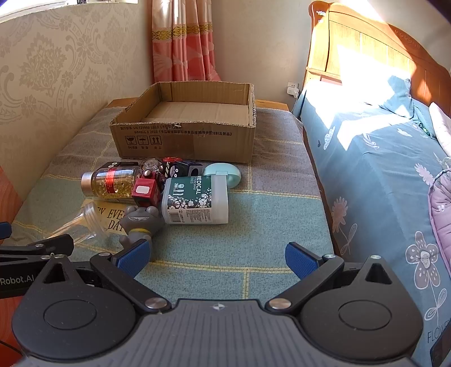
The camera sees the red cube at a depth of 10.1 inches.
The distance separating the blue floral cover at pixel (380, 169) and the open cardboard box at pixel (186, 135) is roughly 25.0 inches.
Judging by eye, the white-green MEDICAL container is 10.1 inches from the camera.
